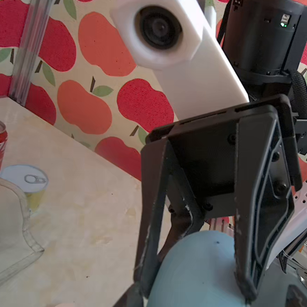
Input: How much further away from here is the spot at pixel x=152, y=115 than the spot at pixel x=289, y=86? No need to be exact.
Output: Around 610 mm.
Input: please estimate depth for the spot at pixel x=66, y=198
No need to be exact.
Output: Around 602 mm.
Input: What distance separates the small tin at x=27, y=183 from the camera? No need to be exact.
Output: Around 508 mm.
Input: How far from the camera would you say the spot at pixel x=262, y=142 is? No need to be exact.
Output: Around 105 mm.
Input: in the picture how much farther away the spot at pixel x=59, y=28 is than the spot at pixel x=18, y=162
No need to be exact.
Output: Around 167 mm.
